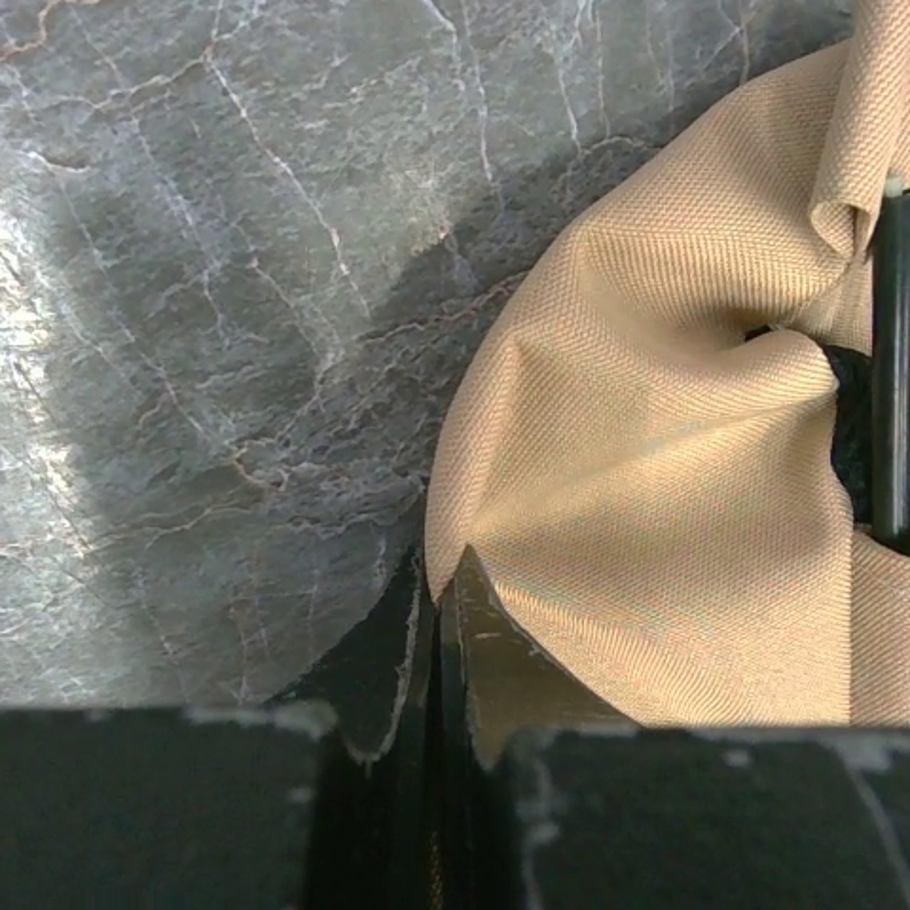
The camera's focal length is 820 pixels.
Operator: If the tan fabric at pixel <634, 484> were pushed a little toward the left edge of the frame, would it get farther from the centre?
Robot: no
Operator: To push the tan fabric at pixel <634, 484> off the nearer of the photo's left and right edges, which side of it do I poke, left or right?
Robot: left
